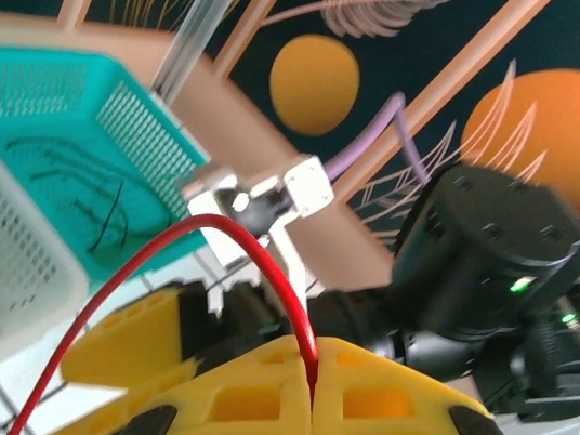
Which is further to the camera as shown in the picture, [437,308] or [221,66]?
[221,66]

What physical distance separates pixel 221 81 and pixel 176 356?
737mm

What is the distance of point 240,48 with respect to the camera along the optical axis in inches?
32.58

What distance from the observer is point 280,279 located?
0.086 m

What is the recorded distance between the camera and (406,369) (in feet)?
0.251

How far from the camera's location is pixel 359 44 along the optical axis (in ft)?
2.355

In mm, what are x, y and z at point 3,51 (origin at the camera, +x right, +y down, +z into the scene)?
(-357, -207, 529)

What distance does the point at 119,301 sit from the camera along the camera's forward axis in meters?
0.533

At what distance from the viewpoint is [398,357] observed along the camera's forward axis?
20.4cm

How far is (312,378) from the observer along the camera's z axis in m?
0.074

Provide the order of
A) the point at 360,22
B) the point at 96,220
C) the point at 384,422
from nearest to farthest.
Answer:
the point at 384,422, the point at 96,220, the point at 360,22

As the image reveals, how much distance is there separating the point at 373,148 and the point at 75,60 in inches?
19.44

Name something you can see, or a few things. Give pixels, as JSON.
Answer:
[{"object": "thin red wire", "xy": [271, 266]}]

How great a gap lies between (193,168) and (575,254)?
0.545 m

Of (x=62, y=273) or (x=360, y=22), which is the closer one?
(x=62, y=273)

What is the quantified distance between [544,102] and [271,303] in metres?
0.595

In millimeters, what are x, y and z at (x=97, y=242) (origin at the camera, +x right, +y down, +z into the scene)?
(-250, 33, 562)

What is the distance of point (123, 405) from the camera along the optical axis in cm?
15.3
